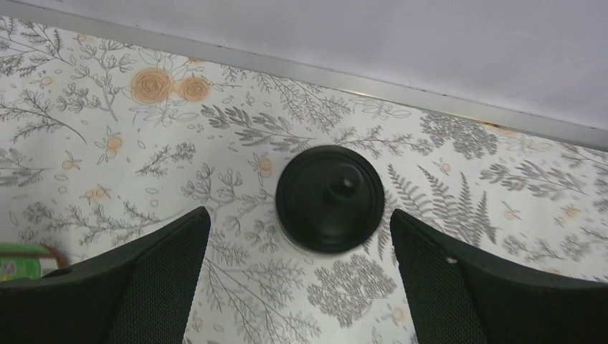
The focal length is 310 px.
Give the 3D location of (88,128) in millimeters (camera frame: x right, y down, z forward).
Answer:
(-199, -43, 280)

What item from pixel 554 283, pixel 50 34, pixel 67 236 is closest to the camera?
pixel 554 283

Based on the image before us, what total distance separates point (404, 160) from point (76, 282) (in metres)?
0.276

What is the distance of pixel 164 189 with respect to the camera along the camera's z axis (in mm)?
271

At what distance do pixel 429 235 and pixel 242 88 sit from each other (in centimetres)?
24.7

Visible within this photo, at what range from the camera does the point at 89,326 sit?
2.59 inches

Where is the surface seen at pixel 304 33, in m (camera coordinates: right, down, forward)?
(-0.001, -0.134, 0.289)

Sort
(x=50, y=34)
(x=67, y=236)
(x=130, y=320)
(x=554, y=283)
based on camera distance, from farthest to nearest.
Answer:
(x=50, y=34)
(x=67, y=236)
(x=130, y=320)
(x=554, y=283)

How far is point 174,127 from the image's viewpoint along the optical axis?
11.29 inches

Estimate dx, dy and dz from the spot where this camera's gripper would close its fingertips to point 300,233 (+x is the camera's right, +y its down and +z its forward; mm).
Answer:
(-1, 13, 18)

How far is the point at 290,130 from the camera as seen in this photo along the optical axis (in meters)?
0.295

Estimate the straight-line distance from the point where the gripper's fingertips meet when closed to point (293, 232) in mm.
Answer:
22

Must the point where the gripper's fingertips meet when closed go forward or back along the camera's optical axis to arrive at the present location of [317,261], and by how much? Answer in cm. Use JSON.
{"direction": "forward", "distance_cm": 11.5}

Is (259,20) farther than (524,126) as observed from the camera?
No

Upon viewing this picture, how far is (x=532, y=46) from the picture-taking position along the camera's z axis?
25.1cm

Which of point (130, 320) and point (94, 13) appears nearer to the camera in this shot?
point (130, 320)

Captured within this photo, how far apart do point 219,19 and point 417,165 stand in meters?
0.236

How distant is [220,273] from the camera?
10.06 inches

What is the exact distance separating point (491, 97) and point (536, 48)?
0.077m

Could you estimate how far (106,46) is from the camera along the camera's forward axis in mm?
304

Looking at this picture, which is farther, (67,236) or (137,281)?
(67,236)

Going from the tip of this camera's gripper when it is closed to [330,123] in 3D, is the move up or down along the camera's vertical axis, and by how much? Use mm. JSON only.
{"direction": "up", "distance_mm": 69}

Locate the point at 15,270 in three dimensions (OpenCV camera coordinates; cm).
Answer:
(-18.7, 6.1, 19.6)

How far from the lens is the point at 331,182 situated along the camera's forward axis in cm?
16.4

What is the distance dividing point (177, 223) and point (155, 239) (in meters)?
0.019

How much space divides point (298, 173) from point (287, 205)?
1.8cm

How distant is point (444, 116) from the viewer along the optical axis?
1.030 feet
